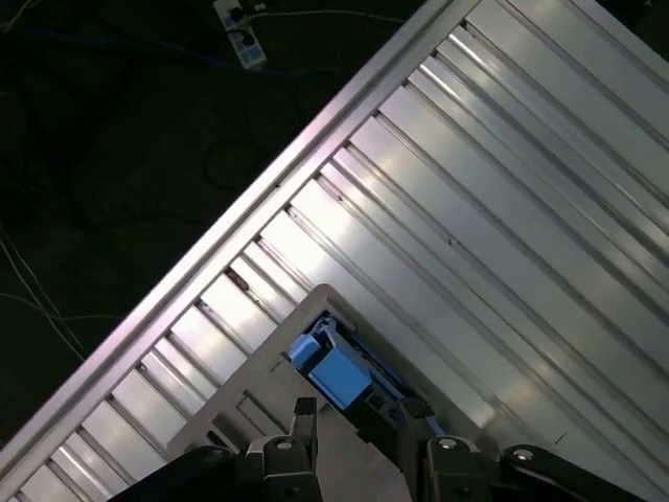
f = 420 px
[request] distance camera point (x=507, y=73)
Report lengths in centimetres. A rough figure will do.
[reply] ~38 cm.
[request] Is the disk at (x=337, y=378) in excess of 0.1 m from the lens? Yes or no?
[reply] Yes.
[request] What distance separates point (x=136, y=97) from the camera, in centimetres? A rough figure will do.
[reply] ~123 cm.
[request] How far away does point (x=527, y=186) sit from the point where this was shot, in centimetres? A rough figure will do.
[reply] ~38 cm.
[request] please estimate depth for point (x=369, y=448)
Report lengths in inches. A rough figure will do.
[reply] ~14 in.
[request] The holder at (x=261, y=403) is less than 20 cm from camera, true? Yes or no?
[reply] No.
